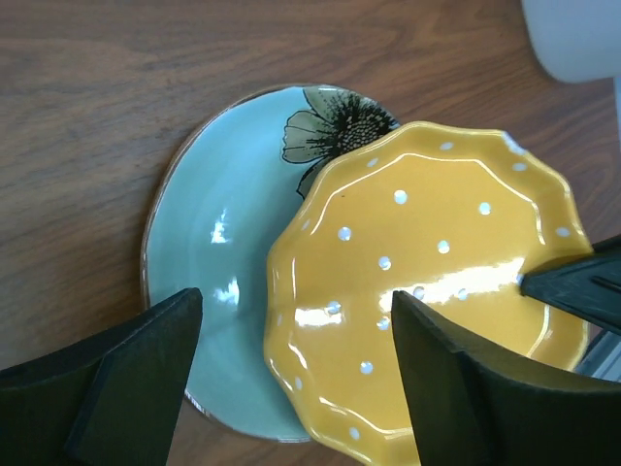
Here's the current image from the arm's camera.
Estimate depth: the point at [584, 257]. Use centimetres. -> approximately 21.7 centimetres
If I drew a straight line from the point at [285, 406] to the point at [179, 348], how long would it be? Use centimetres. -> approximately 10.3 centimetres
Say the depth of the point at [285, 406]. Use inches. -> approximately 8.1 inches
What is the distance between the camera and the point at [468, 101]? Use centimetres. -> approximately 30.3 centimetres
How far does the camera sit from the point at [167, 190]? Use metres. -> approximately 0.164 metres
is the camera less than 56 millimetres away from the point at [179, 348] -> no
